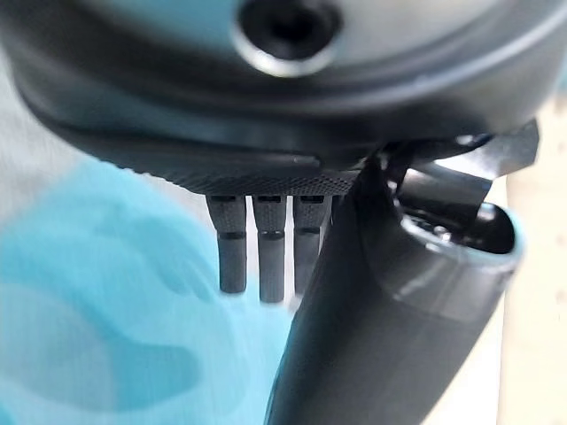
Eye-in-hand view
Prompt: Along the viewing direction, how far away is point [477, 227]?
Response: about 0.064 meters

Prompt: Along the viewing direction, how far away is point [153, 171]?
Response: about 0.072 meters

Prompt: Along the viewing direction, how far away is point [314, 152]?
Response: about 0.065 meters

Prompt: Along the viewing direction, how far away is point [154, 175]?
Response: about 0.075 meters

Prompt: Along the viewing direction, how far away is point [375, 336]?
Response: about 0.061 meters

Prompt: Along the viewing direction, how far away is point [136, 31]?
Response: about 0.042 meters

